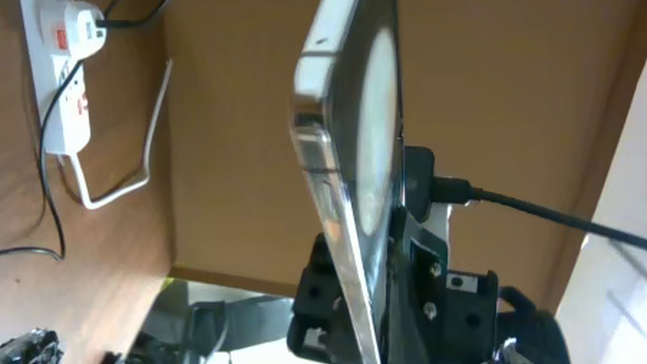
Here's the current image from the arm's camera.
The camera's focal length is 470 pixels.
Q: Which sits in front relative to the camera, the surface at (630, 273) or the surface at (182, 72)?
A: The surface at (182, 72).
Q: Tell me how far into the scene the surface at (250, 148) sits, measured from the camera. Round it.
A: 0.88 m.
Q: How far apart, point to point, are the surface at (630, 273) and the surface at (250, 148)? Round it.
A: 2.97 m.
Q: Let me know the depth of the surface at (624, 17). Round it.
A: 0.78 m.
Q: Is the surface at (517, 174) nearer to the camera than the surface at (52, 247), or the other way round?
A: The surface at (52, 247).
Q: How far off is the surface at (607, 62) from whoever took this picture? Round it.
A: 0.80 m.
